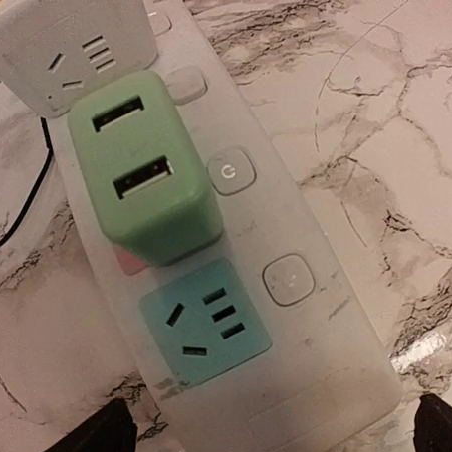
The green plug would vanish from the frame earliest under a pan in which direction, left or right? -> right
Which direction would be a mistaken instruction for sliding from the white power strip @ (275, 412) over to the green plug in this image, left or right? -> right
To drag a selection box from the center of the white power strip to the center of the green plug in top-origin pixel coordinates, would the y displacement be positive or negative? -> negative
